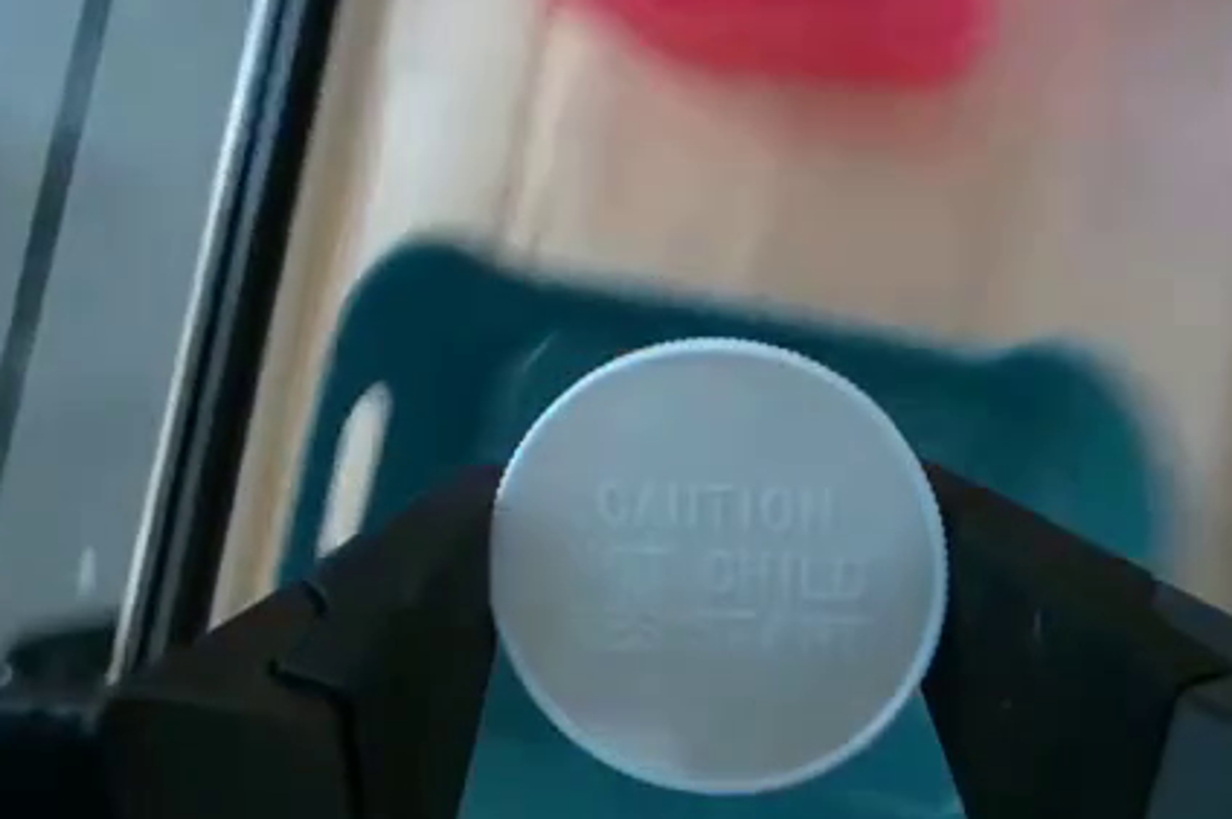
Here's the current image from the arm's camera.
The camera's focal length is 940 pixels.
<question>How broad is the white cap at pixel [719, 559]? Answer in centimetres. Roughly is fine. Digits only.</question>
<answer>4</answer>
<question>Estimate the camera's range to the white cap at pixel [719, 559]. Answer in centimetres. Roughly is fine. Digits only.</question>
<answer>9</answer>
